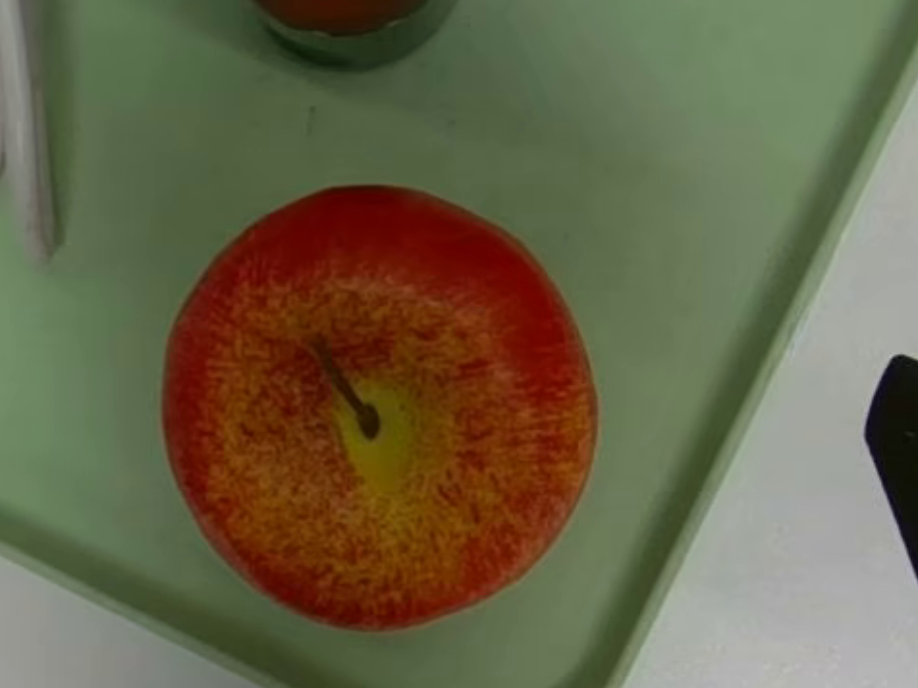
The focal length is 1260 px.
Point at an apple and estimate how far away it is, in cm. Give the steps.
Position in the image: (377, 355)
Edge pixels: (279, 211), (475, 602)
Apparent span = sqrt((475 - 279)^2 + (602 - 211)^2) = 437 px
Physical span: about 7.3 cm
Depth = focal length * physical span / apparent span = 1260 * 7.3 / 437 = 21.0 cm
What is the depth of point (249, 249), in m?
0.209
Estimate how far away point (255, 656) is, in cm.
27.7
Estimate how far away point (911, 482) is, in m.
0.112
